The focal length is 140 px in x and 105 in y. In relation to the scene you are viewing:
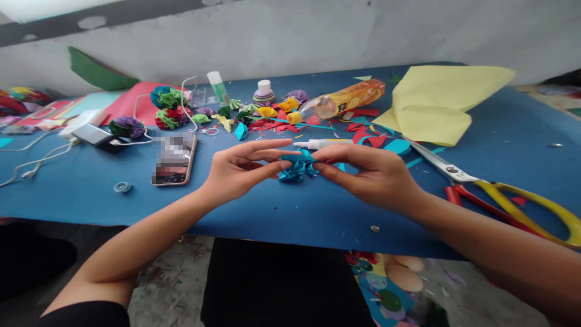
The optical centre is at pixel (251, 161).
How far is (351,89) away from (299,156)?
10.78 inches

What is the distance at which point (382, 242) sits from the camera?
0.186 meters

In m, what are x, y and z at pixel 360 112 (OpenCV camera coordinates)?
(0.245, -0.147, 0.322)

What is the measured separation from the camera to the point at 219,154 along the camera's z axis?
15.4 cm

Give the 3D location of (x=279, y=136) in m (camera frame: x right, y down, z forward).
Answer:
(0.064, -0.076, 0.318)

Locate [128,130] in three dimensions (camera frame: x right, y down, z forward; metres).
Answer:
(-0.303, -0.103, 0.354)

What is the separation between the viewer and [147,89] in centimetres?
48.8

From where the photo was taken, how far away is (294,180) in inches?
9.75

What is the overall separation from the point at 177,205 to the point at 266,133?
0.253 m

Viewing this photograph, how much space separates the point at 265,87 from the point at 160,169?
1.156 ft

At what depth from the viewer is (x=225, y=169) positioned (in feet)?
0.500

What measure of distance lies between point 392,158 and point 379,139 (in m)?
0.204

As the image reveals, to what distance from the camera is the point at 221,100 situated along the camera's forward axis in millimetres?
382

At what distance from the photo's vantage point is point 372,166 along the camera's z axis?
0.428ft

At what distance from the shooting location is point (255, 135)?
331mm

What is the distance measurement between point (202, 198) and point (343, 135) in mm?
307

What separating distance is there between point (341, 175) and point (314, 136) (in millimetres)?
191

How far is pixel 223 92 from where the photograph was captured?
358 mm
